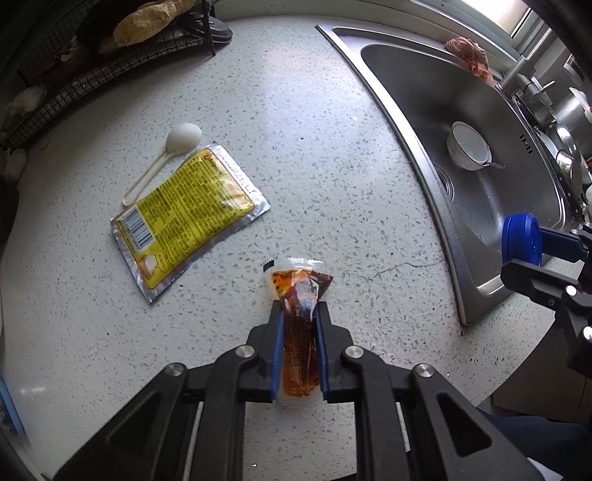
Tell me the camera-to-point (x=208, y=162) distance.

5.5 inches

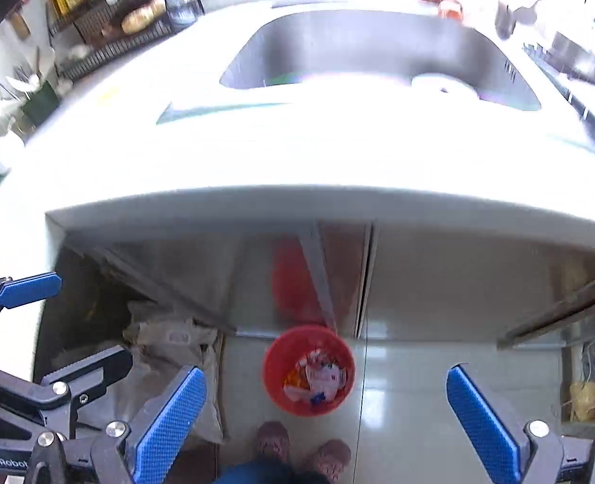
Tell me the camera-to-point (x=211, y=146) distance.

9.1 inches

